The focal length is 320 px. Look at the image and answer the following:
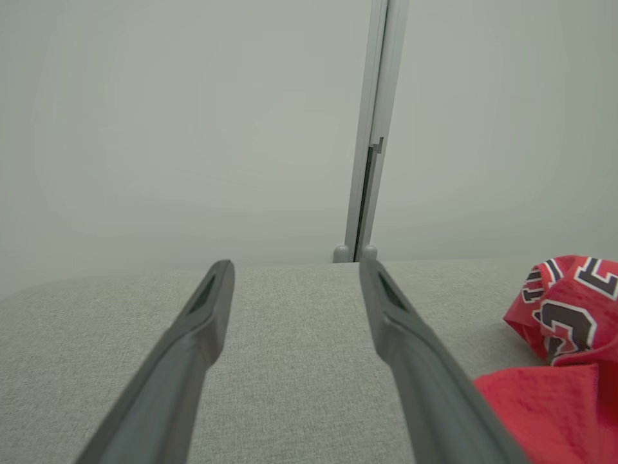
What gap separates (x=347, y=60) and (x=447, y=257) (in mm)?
555

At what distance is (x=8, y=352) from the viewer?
27.7 cm

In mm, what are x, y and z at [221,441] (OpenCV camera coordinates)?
(-60, 144, 207)

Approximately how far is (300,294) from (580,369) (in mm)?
261

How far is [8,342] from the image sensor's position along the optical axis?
0.291 m

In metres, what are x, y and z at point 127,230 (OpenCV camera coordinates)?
(-0.407, -0.003, 0.700)

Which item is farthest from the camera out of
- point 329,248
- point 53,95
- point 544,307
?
point 329,248

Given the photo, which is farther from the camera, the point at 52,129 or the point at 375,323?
the point at 52,129

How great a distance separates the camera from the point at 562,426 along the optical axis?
0.616ft

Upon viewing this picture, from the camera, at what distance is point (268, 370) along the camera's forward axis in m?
0.265

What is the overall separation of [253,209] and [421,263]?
396 mm

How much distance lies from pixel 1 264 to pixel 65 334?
0.597 meters

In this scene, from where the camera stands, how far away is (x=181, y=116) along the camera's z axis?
62.7 centimetres

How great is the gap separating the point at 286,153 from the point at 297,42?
20.8 cm

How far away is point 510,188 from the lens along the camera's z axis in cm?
80.2

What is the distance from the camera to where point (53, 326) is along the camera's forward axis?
314mm

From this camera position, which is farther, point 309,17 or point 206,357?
point 309,17

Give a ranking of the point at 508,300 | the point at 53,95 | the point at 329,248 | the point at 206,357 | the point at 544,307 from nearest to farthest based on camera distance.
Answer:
the point at 206,357, the point at 544,307, the point at 508,300, the point at 53,95, the point at 329,248

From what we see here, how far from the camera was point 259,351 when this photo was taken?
285mm

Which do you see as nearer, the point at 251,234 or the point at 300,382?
the point at 300,382

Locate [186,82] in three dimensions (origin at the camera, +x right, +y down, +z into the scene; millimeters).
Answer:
(-232, -284, 605)

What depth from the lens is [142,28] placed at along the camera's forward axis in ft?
1.836

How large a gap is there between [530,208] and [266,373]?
86.4 cm
